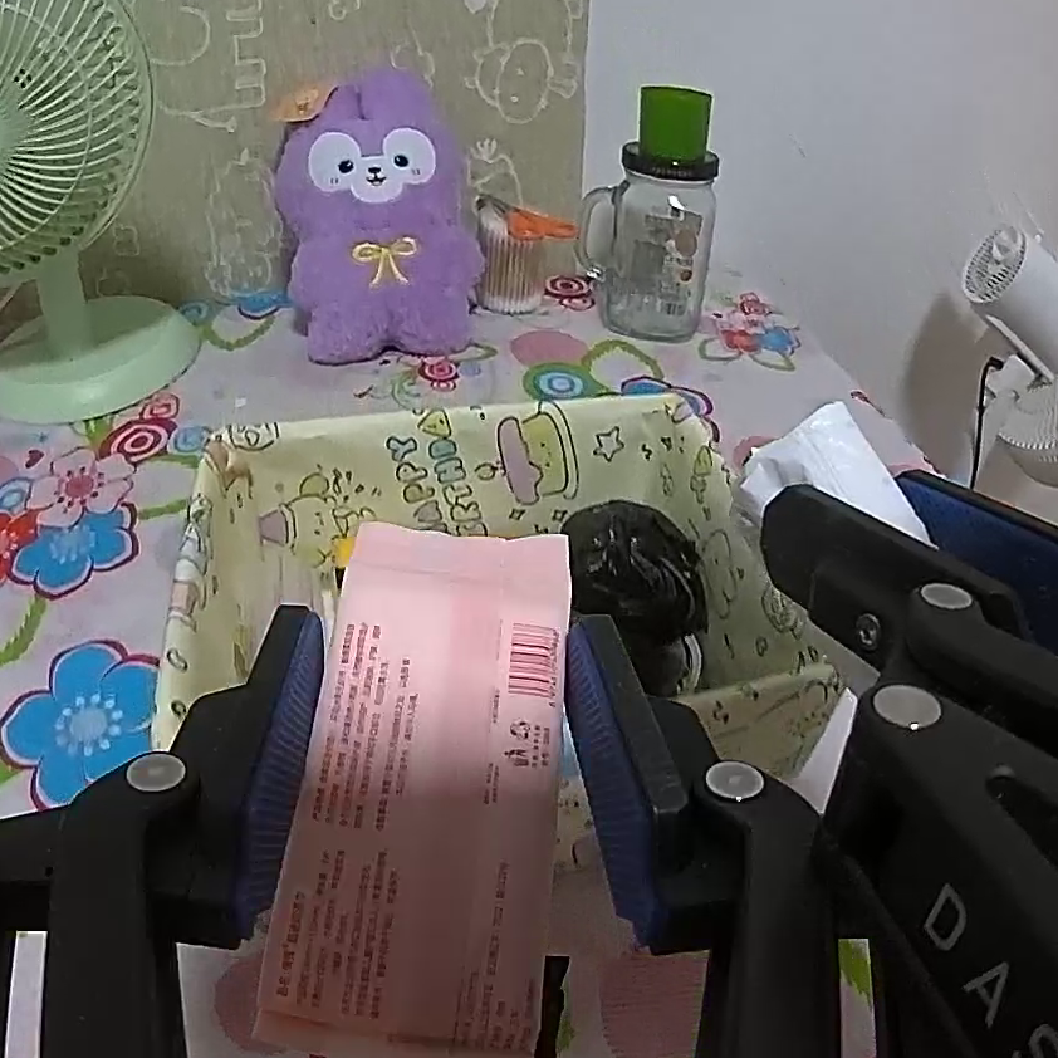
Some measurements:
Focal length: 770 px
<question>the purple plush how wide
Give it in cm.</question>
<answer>13.1</answer>
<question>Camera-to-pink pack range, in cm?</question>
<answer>10.4</answer>
